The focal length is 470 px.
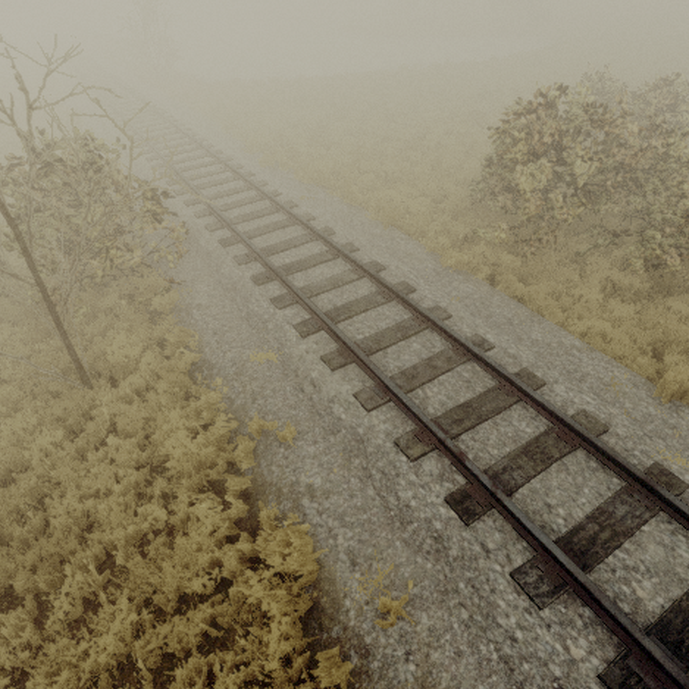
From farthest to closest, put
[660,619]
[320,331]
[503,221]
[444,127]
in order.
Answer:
[444,127] > [503,221] > [320,331] > [660,619]

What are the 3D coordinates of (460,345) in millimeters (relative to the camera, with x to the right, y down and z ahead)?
(1900, 10, 7711)

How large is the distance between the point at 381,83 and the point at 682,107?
1614 cm

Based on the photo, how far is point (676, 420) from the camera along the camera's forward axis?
21.7 ft

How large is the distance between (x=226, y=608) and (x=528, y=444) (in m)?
4.13

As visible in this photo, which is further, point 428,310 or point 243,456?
point 428,310

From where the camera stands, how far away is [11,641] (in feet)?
17.3

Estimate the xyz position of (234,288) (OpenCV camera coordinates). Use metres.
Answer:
(-2.31, -1.18, 9.79)

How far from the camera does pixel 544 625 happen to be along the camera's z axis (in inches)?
184

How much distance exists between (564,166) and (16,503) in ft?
38.6

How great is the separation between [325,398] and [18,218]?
6837 millimetres

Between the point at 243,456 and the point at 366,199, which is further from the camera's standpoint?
the point at 366,199

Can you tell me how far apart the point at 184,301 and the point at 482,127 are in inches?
591

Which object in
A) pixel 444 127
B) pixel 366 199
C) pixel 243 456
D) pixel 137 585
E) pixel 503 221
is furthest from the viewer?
pixel 444 127

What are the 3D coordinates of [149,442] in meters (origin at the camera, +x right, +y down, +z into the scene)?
(-3.13, 1.56, 7.61)

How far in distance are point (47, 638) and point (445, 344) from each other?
6.55 metres

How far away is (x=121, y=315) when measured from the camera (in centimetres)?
967

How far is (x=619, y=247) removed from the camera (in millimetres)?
10567

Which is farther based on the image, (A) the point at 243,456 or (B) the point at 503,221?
(B) the point at 503,221

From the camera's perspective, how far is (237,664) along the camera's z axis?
5.21 metres

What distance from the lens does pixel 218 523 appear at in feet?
20.5

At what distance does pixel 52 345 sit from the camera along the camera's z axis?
30.3 feet
